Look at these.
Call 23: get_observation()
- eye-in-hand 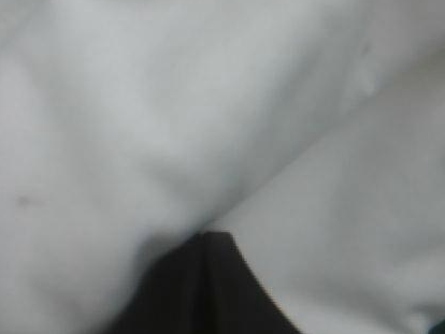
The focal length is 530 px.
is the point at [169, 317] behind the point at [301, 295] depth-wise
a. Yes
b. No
b

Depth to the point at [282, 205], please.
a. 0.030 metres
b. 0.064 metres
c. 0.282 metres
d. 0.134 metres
d

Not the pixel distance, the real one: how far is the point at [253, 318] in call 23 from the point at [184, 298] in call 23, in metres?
0.012 metres

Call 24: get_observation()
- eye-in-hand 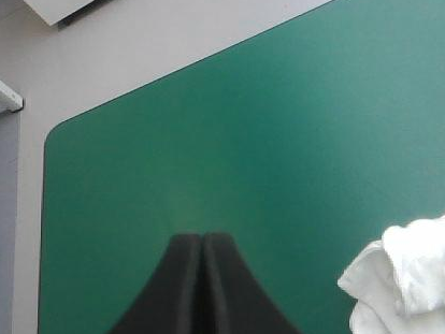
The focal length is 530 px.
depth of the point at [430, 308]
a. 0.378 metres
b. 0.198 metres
a

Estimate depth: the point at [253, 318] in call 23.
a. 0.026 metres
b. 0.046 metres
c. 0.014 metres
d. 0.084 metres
d

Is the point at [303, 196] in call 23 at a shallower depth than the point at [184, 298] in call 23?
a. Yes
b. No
b

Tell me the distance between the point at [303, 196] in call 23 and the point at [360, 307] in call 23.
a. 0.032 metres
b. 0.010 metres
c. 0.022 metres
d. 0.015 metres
a

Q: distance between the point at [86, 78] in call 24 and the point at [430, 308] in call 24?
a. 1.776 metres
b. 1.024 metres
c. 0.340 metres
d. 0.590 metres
a

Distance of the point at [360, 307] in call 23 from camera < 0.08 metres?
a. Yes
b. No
b

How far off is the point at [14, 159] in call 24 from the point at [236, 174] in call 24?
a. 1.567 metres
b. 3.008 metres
a

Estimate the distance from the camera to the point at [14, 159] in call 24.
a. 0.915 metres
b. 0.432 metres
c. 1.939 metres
c

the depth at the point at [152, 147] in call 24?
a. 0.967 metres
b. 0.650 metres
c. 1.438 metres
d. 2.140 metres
b

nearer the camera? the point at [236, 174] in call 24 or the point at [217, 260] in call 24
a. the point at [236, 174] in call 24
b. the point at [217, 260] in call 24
b

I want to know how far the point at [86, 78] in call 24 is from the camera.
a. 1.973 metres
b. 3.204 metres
a

